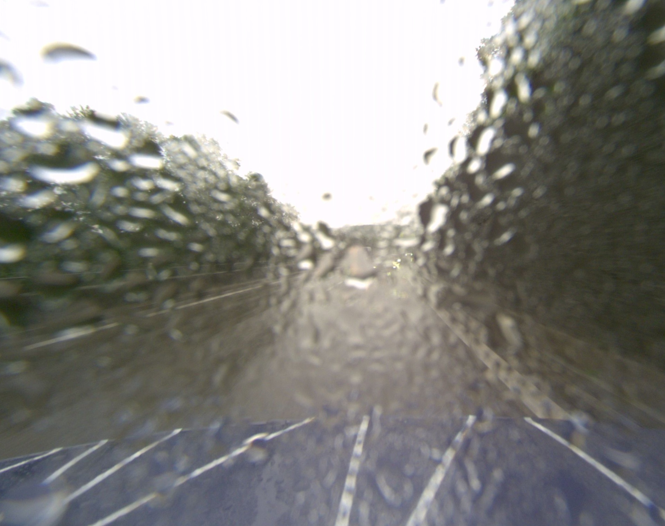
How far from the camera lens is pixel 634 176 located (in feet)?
13.1

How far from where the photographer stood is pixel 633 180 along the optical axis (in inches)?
155

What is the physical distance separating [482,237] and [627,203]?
625cm

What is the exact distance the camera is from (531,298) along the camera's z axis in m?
6.02

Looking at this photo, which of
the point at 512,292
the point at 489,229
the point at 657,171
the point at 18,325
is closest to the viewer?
the point at 657,171

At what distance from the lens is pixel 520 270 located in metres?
6.71

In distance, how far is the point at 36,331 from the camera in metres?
8.09

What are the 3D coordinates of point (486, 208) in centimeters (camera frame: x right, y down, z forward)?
(542, -189, 1040)

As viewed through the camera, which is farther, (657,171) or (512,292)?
(512,292)

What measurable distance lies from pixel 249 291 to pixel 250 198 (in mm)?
22346

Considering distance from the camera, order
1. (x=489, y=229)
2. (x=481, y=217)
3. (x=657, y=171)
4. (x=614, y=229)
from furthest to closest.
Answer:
(x=481, y=217) → (x=489, y=229) → (x=614, y=229) → (x=657, y=171)

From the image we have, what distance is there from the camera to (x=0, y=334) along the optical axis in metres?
7.53

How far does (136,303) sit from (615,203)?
12.9 m

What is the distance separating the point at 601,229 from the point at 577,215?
2.72ft

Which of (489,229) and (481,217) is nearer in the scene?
(489,229)

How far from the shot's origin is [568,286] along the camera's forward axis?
4.88 metres

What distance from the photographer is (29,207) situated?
2163 cm

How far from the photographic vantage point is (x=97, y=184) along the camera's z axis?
18243mm

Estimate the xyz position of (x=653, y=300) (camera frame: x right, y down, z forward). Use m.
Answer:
(3.78, 0.44, 3.29)

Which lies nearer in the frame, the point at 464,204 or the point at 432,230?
the point at 464,204

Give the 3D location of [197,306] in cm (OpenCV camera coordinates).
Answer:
(-469, 152, 1179)

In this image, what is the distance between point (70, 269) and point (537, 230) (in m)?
22.1

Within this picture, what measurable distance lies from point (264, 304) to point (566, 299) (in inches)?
359
